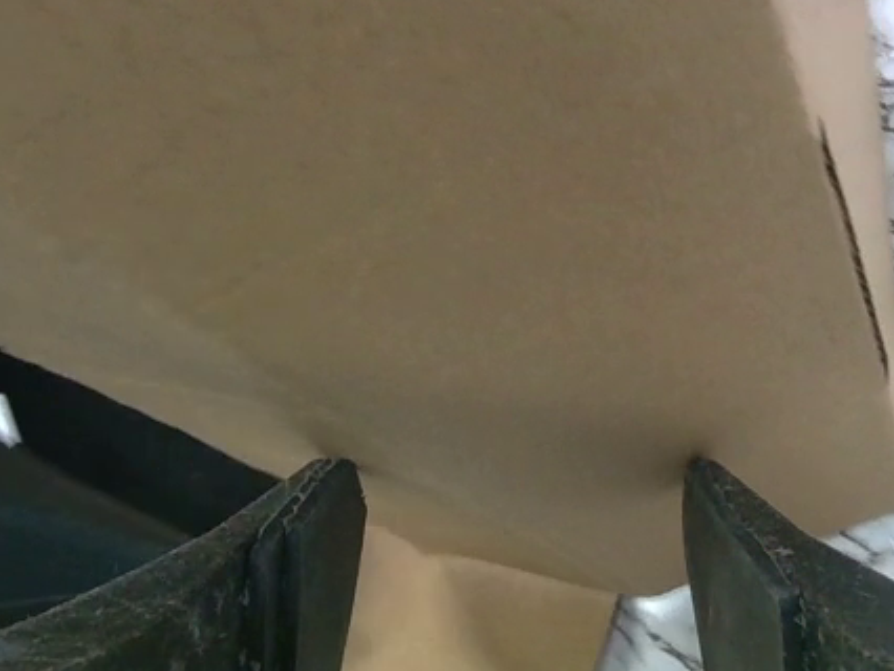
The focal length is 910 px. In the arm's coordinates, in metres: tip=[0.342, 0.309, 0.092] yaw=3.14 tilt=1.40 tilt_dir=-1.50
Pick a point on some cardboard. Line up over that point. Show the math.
Cardboard: at (332, 139)
Where the gripper would land: (519, 479)
Error right in the picture ~ 0.019 m, after correcting for the viewing angle (in raw pixels, the point is left of the landing spot)
Error up in the picture ~ 0.004 m
Picture right, in the arm's axes = (cos(yaw), sin(yaw)) = (cos(3.14), sin(3.14)) = (-1.000, 0.002)
Picture up, in the arm's axes = (-sin(yaw), cos(yaw)) = (-0.002, -1.000)
Move = error right * picture right + error up * picture up = 0.019 * (-1.000, 0.002) + 0.004 * (-0.002, -1.000) = (-0.019, -0.004) m
Goal = tip + move = (0.342, 0.309) + (-0.019, -0.004) = (0.323, 0.305) m
Distance to move = sqrt((-0.019)**2 + (-0.004)**2) = 0.019 m
Lined up before the move (within 0.02 m)? 0.019 < 0.02, so yes
